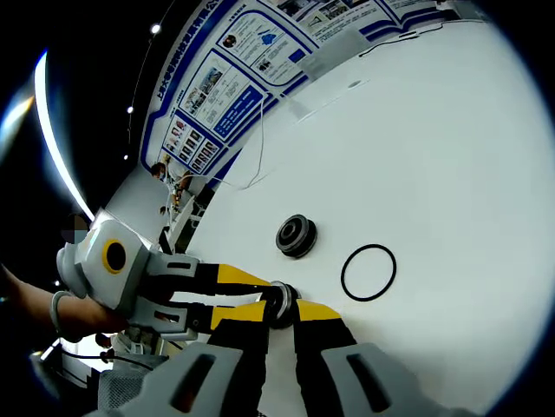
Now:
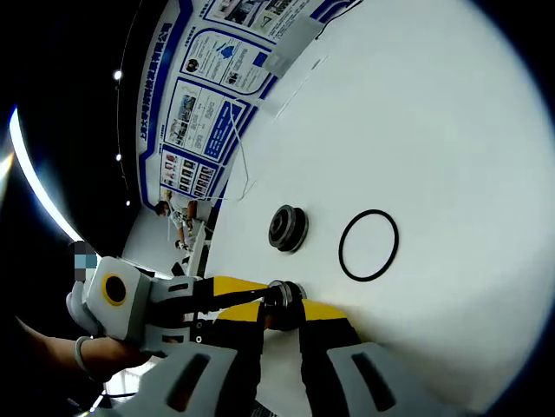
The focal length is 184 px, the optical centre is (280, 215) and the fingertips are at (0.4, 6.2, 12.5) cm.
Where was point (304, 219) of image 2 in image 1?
[315, 233]
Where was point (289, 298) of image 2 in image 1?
[289, 301]
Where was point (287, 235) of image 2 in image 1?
[297, 244]
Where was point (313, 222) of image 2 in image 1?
[321, 237]
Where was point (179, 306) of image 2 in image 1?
[177, 284]
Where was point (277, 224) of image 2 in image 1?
[289, 231]
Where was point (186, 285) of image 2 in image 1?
[189, 265]
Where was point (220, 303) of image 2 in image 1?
[219, 289]
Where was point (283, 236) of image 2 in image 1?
[292, 243]
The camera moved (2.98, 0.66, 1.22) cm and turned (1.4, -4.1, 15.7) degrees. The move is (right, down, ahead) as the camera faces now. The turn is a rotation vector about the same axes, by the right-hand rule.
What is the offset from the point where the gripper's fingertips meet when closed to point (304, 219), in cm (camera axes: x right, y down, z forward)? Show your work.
Match in image 1: (315, 233)
Lens distortion: small
Corrected for the turn = (315, 233) rotated by (-1.4, 4.1, -15.7) degrees = (333, 226)
Shift in x = 333 - 304 = 29 px
Pixels from centre = 333 - 280 = 53 px
Depth = (focal length * move right - pixels from centre * move ahead) / shift = (184 * 2.98 - 53 * 1.22) / 29 = (548.32 - 64.66) / 29 = 483.66 / 29 = 16.7 cm
Right of the camera = (x - centre x) * depth / focal length = (304 - 280) * 16.7 / 184 = 2.2 cm
Down from the camera = (y - centre y) * depth / focal length = (219 - 215) * 16.7 / 184 = 0.4 cm
From the fingertips = (right, down, depth) - fingertips = (2.2, 0.4, 16.7) - (0.4, 6.2, 12.5) = (1.8, -5.8, 4.2) cm
Between the fingers? no
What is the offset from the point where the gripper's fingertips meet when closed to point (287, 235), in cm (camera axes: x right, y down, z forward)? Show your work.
Match in image 1: (297, 244)
Lens distortion: small
Corrected for the turn = (297, 244) rotated by (-1.4, 4.1, -15.7) degrees = (318, 241)
Shift in x = 318 - 287 = 31 px
Pixels from centre = 318 - 280 = 38 px
Depth = (focal length * move right - pixels from centre * move ahead) / shift = (184 * 2.98 - 38 * 1.22) / 31 = (548.32 - 46.36) / 31 = 501.96 / 31 = 16.2 cm
Right of the camera = (x - centre x) * depth / focal length = (287 - 280) * 16.2 / 184 = 0.6 cm
Down from the camera = (y - centre y) * depth / focal length = (235 - 215) * 16.2 / 184 = 1.8 cm
From the fingertips = (right, down, depth) - fingertips = (0.6, 1.8, 16.2) - (0.4, 6.2, 12.5) = (0.2, -4.4, 3.7) cm
Between the fingers? no
